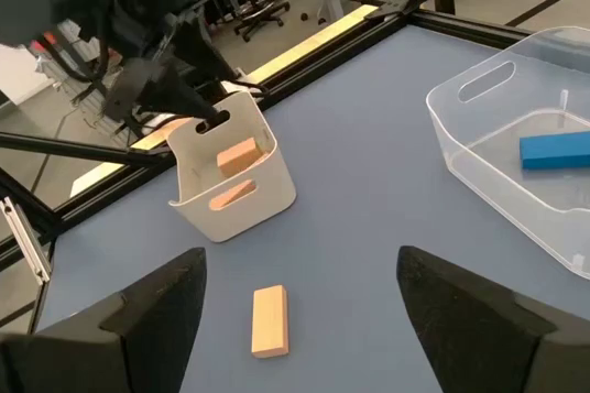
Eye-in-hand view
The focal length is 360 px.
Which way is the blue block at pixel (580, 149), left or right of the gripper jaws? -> For the blue block at pixel (580, 149), it's right.
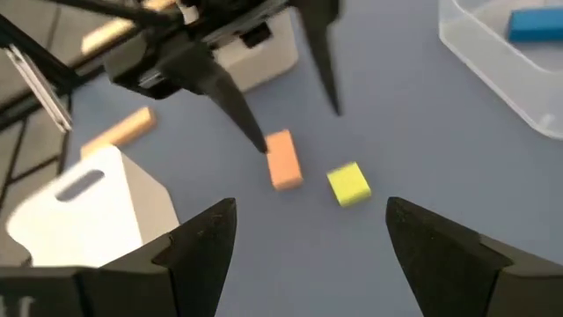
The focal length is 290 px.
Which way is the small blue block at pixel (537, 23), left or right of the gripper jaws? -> For the small blue block at pixel (537, 23), it's right.
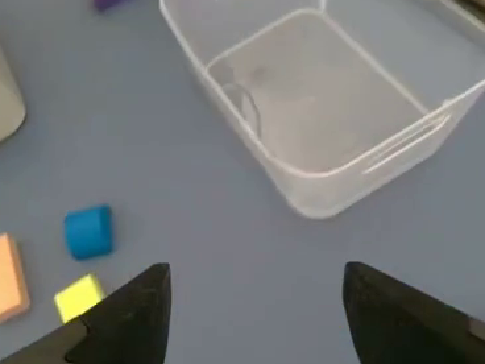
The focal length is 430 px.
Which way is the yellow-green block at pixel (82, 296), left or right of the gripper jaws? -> For the yellow-green block at pixel (82, 296), it's left.
